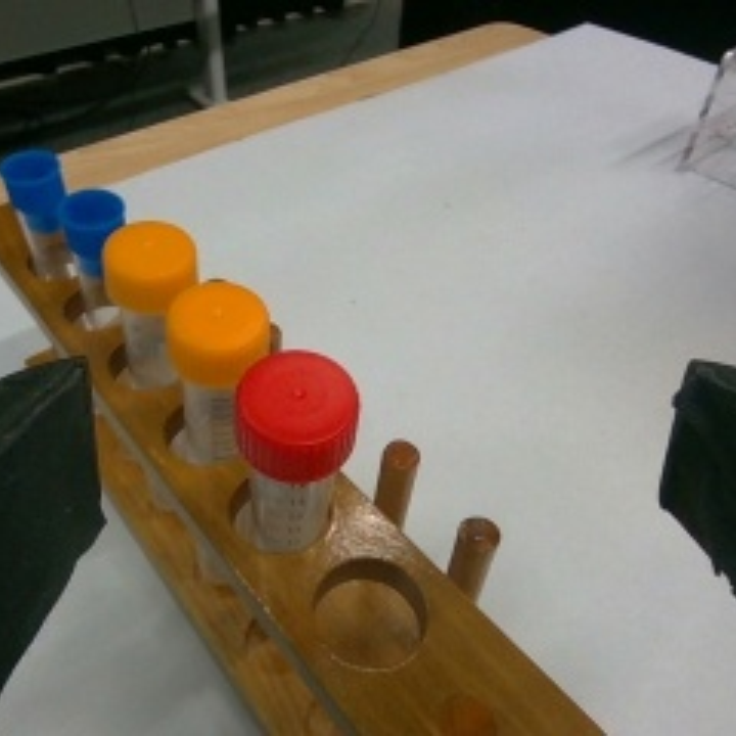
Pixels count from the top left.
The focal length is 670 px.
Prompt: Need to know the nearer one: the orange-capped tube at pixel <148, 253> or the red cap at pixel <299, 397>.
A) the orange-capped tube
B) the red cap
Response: B)

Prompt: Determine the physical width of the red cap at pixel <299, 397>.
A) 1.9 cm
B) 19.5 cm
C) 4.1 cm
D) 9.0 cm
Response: A)

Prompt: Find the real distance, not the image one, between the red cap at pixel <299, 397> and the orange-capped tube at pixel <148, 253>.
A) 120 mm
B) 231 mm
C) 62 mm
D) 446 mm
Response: C)

